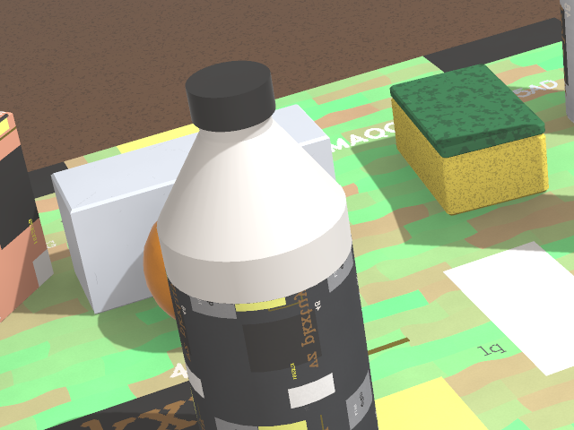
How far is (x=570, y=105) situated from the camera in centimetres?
82.2

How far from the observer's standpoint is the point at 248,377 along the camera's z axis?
0.54 metres

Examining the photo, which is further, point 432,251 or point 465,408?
point 432,251

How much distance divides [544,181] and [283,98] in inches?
8.14

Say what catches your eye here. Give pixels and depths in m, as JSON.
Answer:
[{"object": "sponge", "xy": [470, 139], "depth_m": 0.748}]

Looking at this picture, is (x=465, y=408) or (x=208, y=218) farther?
(x=465, y=408)

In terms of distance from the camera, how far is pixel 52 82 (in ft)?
9.45

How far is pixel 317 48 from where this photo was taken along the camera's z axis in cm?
284.2

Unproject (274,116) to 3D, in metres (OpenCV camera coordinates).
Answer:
(-0.006, -0.050, 0.758)

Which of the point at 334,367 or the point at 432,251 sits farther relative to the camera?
the point at 432,251

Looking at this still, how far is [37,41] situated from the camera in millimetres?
3079

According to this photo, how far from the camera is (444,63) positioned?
92.8cm

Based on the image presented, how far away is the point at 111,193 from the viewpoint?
711mm

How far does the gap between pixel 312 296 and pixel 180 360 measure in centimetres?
17.0

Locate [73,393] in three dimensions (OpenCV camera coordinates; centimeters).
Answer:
(-9.6, 8.0, 67.5)

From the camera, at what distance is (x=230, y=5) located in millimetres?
3100

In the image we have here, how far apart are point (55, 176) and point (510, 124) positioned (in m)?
0.23

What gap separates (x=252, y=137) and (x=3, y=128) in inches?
9.32
